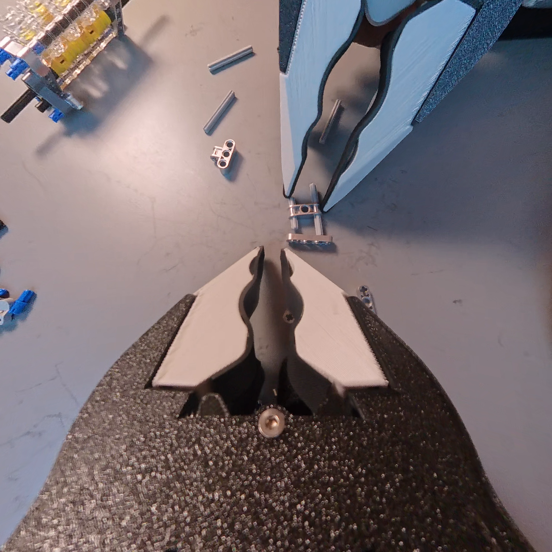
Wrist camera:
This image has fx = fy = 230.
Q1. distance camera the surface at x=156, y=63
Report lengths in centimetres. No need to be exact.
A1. 19 cm.

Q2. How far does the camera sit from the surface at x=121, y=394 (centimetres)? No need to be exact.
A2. 6 cm.

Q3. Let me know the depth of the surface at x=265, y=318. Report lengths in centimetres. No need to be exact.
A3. 15 cm.

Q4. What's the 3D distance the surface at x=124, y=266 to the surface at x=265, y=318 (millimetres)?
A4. 101 mm.

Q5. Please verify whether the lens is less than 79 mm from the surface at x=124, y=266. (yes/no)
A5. No.

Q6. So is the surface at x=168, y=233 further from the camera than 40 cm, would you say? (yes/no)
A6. No.

